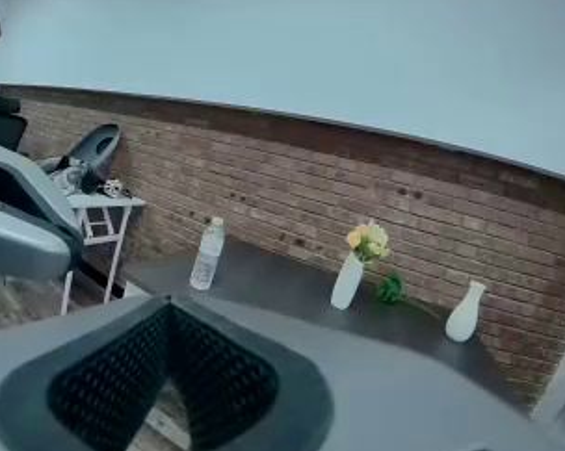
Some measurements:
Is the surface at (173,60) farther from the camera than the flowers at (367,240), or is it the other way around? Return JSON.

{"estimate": "surface at (173,60)"}

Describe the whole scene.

A dark table against a brick wall holds a clear plastic bottle, two white vases, and some flowers, with one vase holding yellowish blooms and a green flower lying on the table. Grey and black robot parts fill the foreground, and a white folding stand with items on it is at the left. The upper part of the wall is pale and plain.

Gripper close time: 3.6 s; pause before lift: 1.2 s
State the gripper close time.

3.6 s

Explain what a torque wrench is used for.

It tightens a bolt or nut to a chosen torque so that it is neither too loose nor too tight.

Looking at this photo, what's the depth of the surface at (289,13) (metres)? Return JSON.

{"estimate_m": 1.19}

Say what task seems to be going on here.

The robot seems to be arranging flowers in vases.

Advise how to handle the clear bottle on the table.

Grip it gently around the middle and keep it upright, since thin plastic can crumple if squeezed too hard.

